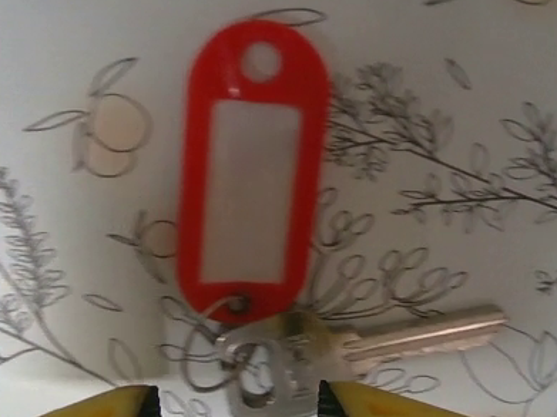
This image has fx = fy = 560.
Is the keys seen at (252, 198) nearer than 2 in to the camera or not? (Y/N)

N

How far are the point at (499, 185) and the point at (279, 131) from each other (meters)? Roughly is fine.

approximately 0.04 m

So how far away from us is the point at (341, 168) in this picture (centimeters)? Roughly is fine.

approximately 9 cm

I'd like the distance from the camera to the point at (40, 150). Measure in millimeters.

approximately 83 mm

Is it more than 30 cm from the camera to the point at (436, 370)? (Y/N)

N

